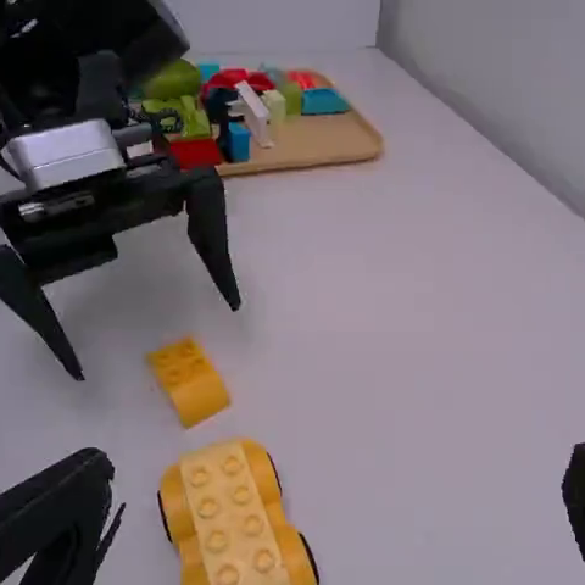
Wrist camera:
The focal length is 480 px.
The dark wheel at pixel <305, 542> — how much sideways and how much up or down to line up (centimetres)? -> 1.7 centimetres to the left, 13.4 centimetres down.
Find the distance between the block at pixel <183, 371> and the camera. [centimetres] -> 29.8 centimetres.
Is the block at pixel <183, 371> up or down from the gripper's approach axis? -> Down.
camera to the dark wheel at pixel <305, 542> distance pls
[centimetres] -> 23.0 centimetres.
